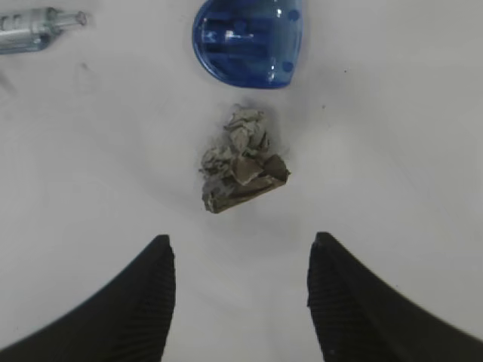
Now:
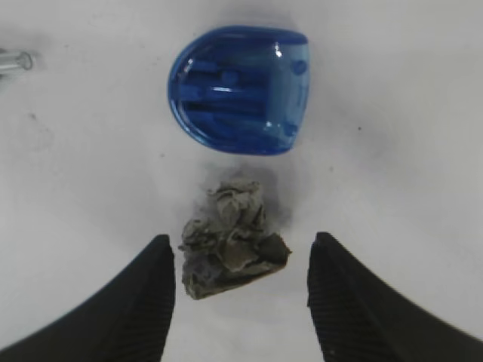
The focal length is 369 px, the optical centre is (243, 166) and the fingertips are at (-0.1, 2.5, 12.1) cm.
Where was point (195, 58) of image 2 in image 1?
[213, 9]
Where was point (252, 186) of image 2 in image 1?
[258, 116]
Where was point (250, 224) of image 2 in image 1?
[257, 146]
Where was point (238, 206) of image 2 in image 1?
[247, 132]
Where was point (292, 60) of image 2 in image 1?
[288, 10]
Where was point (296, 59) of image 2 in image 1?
[290, 8]
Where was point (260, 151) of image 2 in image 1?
[264, 85]
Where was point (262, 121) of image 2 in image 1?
[265, 60]
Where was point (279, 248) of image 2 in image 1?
[280, 166]
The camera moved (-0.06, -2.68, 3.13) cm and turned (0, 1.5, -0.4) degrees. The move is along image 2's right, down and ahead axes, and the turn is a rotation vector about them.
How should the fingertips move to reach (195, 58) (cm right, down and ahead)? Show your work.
Match in image 1: (213, 9)
Lens distortion: small
Corrected for the turn = (213, 9) rotated by (0, -1.5, 0.4) degrees = (204, 8)
Parallax in y = 8 − 58 = -50 px
Pixels from centre = 8 − 166 = -158 px
Depth = (focal length × move down − pixels from centre × move ahead) ÷ parallax = (369 × (-2.68) − (-158) × 3.13) ÷ (-50) = (-988.92 − (-494.54)) ÷ (-50) = -494.38 ÷ (-50) = 9.9 cm
Right of the camera = (x − centre x) × depth ÷ focal length = (195 − 243) × 9.9 ÷ 369 = -1.3 cm
Down from the camera = (y − centre y) × depth ÷ focal length = (58 − 166) × 9.9 ÷ 369 = -2.9 cm
Offset = (right, down, depth) − fingertips = (-1.3, -2.9, 9.9) − (-0.1, 2.5, 12.1) = (-1.2, -5.4, -2.2) cm
If I closed now, would that point be between the fingertips? no
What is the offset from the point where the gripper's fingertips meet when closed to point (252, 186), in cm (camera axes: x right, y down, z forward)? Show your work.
Match in image 1: (258, 116)
Lens distortion: small
Corrected for the turn = (258, 116) rotated by (0, -1.5, 0.4) degrees = (249, 116)
Parallax in y = 116 − 186 = -70 px
Pixels from centre = 116 − 166 = -50 px
Depth = (focal length × move down − pixels from centre × move ahead) ÷ parallax = (369 × (-2.68) − (-50) × 3.13) ÷ (-70) = (-988.92 − (-156.5)) ÷ (-70) = -832.42 ÷ (-70) = 11.9 cm
Right of the camera = (x − centre x) × depth ÷ focal length = (252 − 243) × 11.9 ÷ 369 = 0.3 cm
Down from the camera = (y − centre y) × depth ÷ focal length = (186 − 166) × 11.9 ÷ 369 = 0.6 cm
Offset = (right, down, depth) − fingertips = (0.3, 0.6, 11.9) − (-0.1, 2.5, 12.1) = (0.4, -1.9, -0.2) cm
If I closed now, would that point be between the fingertips? no
